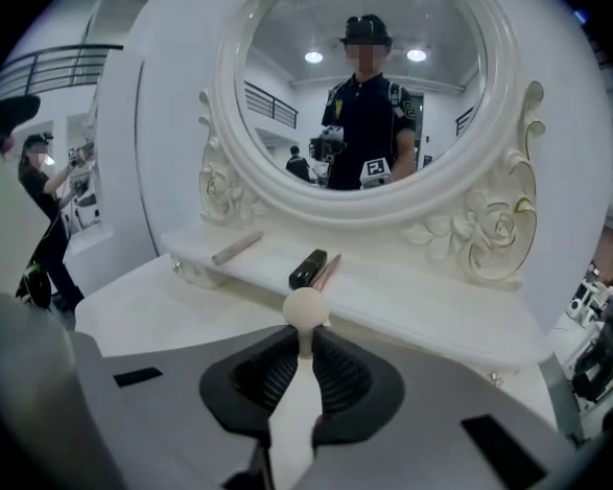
the shelf at [407, 302] depth from viewpoint:
16 centimeters
foreground pick, point [443, 304] vs point [288, 200]:
point [443, 304]
Euclidean the shelf at [407, 302]–point [288, 200]:
22 centimeters
point [312, 242] distance to camera:
28 centimeters
nearest pick (point [274, 190], point [238, 204]):
point [274, 190]
depth reading for point [329, 246]:
27 centimeters
depth reading for point [186, 231]:
32 centimeters
